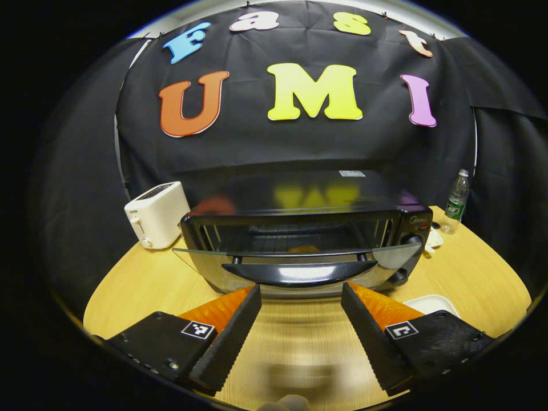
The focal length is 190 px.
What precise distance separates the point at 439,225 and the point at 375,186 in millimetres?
370

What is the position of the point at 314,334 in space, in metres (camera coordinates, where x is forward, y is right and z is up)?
(0.193, 0.048, -0.210)

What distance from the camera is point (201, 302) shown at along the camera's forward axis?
10.55 inches

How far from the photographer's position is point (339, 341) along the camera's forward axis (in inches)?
6.79

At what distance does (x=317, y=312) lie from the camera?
23.1cm

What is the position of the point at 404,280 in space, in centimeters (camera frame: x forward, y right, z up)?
(19.1, 18.3, -12.5)

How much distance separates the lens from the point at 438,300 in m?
0.167

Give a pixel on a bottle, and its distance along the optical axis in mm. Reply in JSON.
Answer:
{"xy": [457, 201], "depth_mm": 285}

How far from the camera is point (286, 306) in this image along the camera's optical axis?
25.2 centimetres

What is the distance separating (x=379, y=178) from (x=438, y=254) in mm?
263

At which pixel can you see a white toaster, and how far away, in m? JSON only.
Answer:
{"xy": [155, 214], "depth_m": 0.386}

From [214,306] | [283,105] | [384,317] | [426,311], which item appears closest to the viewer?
[384,317]

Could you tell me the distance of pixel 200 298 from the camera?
0.907 feet

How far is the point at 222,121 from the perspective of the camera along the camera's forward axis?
0.530m

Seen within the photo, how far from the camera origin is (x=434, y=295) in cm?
18.0

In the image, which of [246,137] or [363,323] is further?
[246,137]

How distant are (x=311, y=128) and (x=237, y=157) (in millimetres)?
257

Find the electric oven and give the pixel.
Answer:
(307,243)

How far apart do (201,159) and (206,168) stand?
4.2 cm

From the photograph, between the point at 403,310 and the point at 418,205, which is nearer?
the point at 403,310
